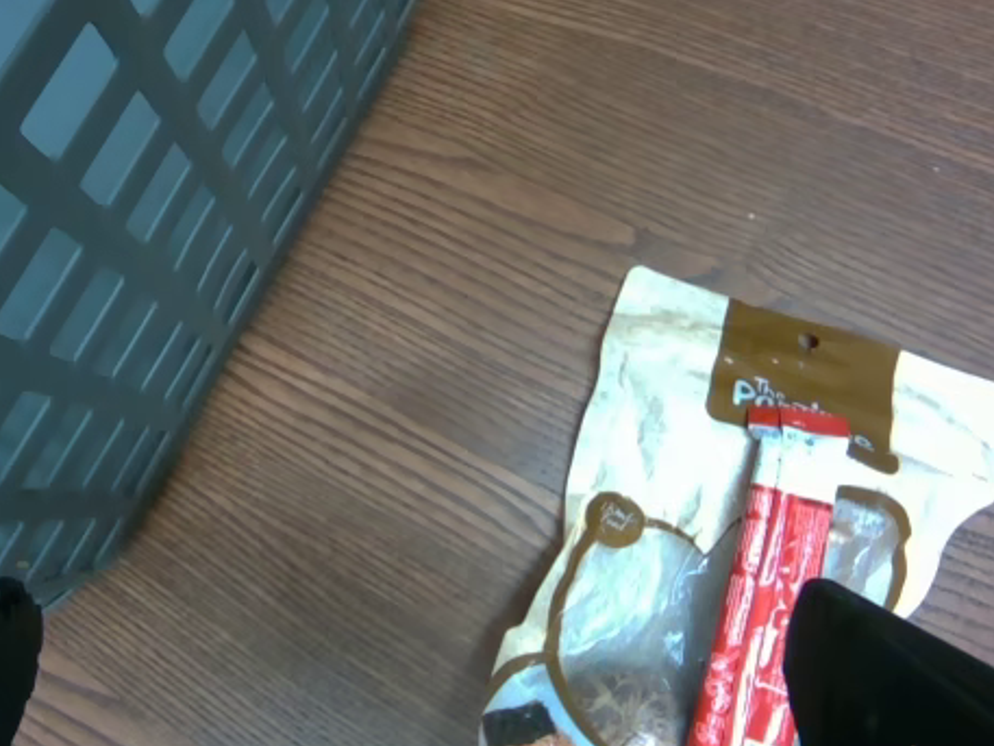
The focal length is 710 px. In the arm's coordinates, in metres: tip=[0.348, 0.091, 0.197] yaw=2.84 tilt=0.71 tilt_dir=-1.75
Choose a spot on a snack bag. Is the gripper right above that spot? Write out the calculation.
Snack bag: pixel (710, 357)
Where the gripper would land: (444, 578)
Error right in the image: about 0.110 m
Error up in the image: about 0.089 m
Image right, in the arm's axes = (cos(yaw), sin(yaw)) = (cos(2.84), sin(2.84)) = (-0.955, 0.297)
Image up, in the arm's axes = (-sin(yaw), cos(yaw)) = (-0.297, -0.955)
Move = error right * image right + error up * image up = 0.110 * (-0.955, 0.297) + 0.089 * (-0.297, -0.955) = (-0.131, -0.052) m
Goal = tip + move = (0.348, 0.091) + (-0.131, -0.052) = (0.217, 0.039) m
Length of the move = sqrt((-0.131)^2 + (-0.052)^2) = 0.141 m
Lined up (within 0.02 m)? 0.141 >= 0.02, so no
